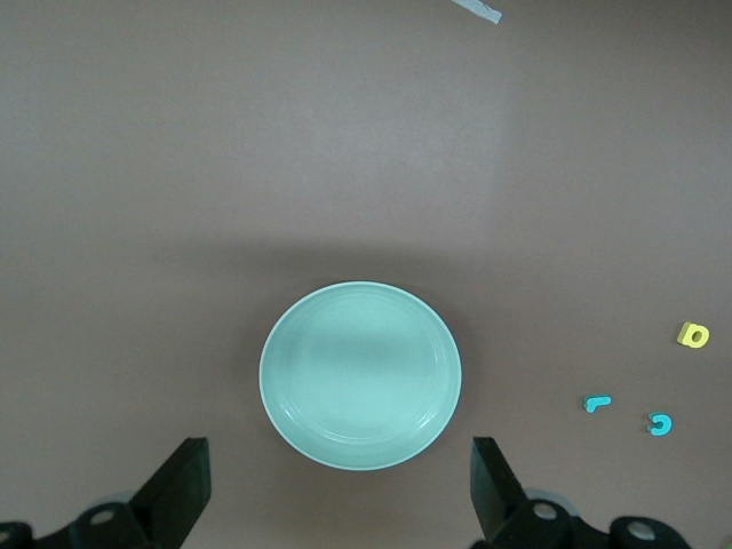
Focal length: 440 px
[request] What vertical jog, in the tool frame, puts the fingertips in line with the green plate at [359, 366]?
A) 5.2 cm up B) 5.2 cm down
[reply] B
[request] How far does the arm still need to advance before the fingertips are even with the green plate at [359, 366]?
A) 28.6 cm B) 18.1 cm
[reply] A
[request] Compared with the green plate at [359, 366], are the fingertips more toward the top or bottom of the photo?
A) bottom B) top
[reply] A
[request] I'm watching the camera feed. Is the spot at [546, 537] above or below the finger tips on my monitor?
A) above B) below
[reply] B
